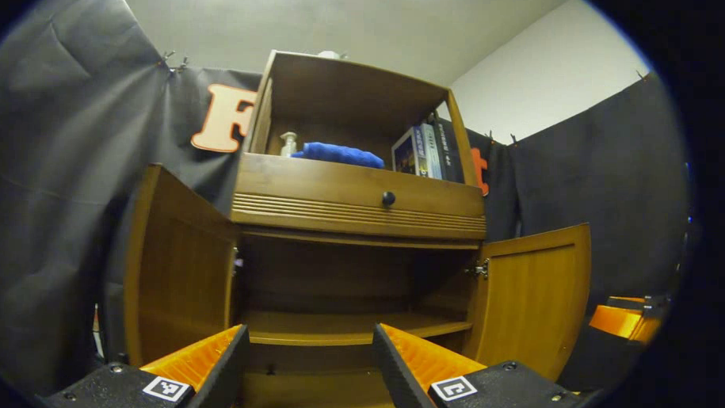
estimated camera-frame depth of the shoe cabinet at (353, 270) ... 73.8 cm
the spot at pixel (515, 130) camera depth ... 137.5 cm
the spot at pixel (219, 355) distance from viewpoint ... 8.7 cm
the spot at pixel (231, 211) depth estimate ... 36.7 cm
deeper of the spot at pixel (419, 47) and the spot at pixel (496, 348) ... the spot at pixel (419, 47)
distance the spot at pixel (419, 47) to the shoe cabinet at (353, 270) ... 208.9 cm
